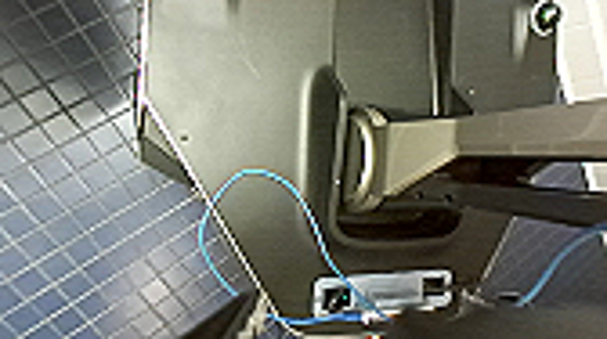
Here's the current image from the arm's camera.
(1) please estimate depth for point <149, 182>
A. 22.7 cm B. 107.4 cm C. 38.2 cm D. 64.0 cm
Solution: D.
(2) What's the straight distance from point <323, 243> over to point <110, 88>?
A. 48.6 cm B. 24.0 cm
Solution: A.
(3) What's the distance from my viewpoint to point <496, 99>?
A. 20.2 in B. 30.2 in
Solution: A.
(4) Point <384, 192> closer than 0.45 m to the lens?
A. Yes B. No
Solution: A.
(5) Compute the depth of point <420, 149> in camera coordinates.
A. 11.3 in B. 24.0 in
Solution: A.
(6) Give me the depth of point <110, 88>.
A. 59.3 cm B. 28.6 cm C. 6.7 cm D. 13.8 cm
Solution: A.
